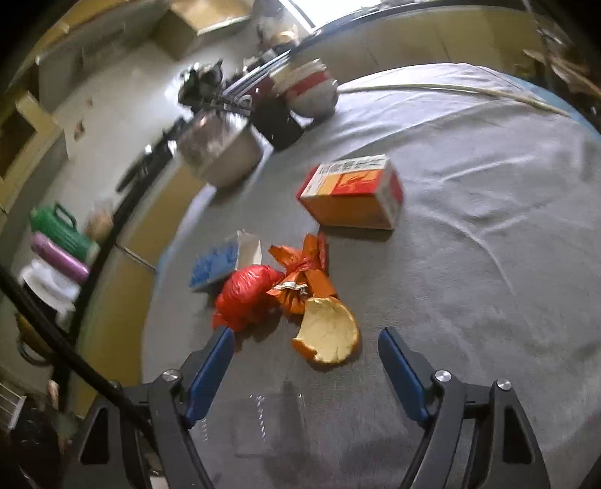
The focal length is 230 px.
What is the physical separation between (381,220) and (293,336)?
123 millimetres

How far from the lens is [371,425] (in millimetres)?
110

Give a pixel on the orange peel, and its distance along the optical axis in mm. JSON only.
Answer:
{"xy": [329, 331], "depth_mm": 151}

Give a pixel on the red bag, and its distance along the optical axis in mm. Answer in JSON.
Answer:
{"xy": [244, 294], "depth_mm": 179}

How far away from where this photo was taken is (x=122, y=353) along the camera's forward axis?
46.5cm

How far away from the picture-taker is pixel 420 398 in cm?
5.9

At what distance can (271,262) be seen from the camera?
25.7 cm

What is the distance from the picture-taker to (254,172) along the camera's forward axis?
0.453 m

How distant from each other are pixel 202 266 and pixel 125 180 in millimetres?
582

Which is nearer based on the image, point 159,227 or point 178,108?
point 159,227

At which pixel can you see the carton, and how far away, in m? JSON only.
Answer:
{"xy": [353, 194], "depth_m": 0.173}

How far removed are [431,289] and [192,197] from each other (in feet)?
2.360

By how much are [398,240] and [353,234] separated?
46 mm

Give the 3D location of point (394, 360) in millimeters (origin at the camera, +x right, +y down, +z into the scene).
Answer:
(41, 50, 87)

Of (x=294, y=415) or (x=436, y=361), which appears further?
(x=294, y=415)

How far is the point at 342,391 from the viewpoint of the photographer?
0.136m

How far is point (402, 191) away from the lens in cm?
19.8

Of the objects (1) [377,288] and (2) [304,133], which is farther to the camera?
(2) [304,133]

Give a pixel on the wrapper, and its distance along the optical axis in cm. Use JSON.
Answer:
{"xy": [304, 275], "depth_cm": 19.1}

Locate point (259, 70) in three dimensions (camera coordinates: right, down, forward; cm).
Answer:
(-20.2, -86.8, 90.4)

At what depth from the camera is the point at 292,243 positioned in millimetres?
255
